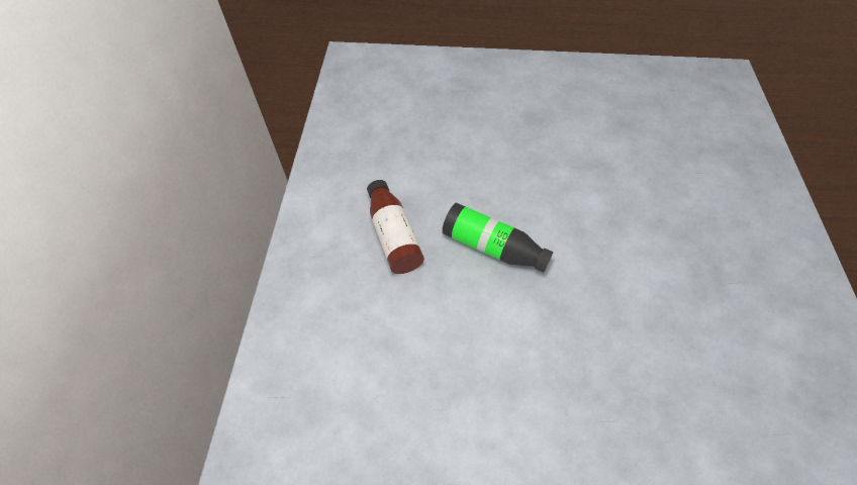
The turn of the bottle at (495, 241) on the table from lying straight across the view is 29 deg.
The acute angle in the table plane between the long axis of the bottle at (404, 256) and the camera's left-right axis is 70 deg.
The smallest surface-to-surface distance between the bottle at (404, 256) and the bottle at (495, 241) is 3.7cm.
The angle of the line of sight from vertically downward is 32 deg.
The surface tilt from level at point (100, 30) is 90 deg.
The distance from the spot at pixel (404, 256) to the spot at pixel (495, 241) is 11.9cm.
